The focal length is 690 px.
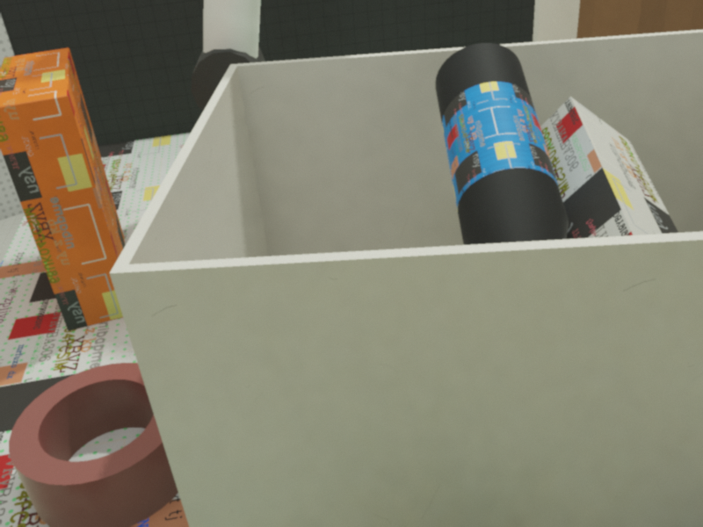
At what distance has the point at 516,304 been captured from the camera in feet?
0.951

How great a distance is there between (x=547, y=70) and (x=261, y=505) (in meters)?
0.379

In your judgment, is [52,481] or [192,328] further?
[52,481]

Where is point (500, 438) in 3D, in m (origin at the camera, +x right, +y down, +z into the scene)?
(0.072, 0.084, 0.332)

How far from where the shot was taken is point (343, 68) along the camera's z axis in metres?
0.533

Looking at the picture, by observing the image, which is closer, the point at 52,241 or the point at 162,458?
the point at 162,458

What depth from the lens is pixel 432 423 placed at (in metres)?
0.328

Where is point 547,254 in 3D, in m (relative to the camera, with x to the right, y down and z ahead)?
(0.078, -0.004, 0.277)

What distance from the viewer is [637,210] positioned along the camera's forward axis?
1.285 ft

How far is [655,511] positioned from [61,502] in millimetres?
344

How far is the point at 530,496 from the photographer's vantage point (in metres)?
0.354

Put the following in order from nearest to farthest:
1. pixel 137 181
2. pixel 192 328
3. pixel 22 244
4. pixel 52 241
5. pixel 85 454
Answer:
1. pixel 192 328
2. pixel 85 454
3. pixel 52 241
4. pixel 22 244
5. pixel 137 181

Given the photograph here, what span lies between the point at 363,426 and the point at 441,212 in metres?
0.304

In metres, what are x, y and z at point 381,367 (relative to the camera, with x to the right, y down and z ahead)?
(0.014, 0.047, 0.310)

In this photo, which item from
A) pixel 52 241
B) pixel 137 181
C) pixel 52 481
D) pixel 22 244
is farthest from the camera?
pixel 137 181

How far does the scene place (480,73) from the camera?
438mm

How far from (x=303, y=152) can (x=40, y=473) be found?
1.002ft

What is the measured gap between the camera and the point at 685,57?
524 mm

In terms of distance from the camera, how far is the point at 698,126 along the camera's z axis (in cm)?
55.3

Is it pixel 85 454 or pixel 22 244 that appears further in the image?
pixel 22 244

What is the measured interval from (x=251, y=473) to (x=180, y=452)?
0.037 meters

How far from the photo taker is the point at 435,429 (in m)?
0.330

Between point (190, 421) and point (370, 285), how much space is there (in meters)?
0.116
